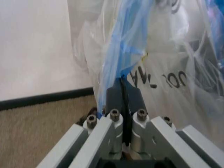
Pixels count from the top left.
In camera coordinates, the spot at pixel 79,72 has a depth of 53.1 cm.
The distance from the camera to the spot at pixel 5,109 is 52.1 cm.
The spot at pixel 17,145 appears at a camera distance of 47.4 cm.
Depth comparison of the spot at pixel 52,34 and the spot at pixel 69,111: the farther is the spot at pixel 69,111.
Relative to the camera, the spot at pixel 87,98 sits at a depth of 66.0 cm.
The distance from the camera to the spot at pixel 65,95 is 60.0 cm.
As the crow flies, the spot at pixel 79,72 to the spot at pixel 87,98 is 16.5 cm.
